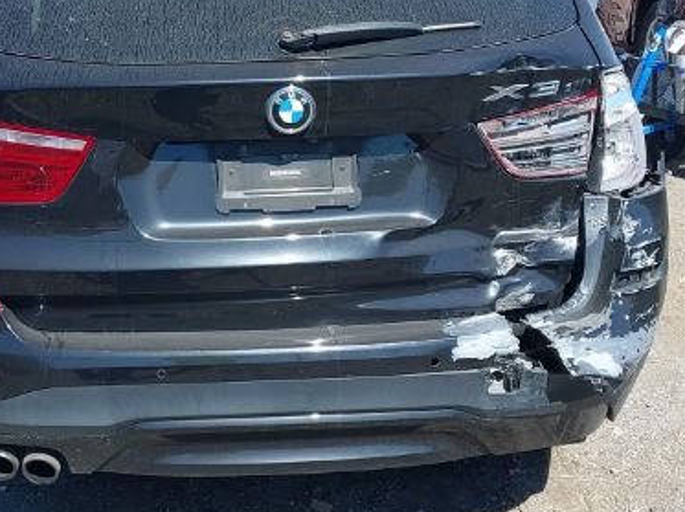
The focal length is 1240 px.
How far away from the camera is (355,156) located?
2927 millimetres

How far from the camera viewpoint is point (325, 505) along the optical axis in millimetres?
3807

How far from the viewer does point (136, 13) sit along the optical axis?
2950 mm

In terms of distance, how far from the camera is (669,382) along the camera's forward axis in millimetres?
4682

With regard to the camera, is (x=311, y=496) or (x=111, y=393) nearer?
(x=111, y=393)

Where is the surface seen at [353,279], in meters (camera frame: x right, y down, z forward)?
(0.02, 0.06, 2.95)

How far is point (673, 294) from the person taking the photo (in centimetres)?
563

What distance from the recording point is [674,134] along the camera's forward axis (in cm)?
783

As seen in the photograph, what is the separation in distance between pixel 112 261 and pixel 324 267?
49cm

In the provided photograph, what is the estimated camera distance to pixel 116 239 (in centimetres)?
284

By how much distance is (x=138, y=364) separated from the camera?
2884 mm

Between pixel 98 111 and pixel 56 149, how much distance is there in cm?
14

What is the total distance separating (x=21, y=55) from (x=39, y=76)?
95 mm

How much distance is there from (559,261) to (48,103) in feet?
4.26

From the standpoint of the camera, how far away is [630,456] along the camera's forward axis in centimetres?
414

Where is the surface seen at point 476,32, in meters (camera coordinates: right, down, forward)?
(0.32, -0.55, 3.04)

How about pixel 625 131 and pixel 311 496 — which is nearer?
pixel 625 131

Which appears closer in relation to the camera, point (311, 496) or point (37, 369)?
point (37, 369)

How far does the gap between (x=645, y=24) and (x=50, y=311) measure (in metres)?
7.08

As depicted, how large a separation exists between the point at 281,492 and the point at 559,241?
131 centimetres

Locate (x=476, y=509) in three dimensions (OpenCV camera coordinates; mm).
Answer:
(395, 756, 3813)
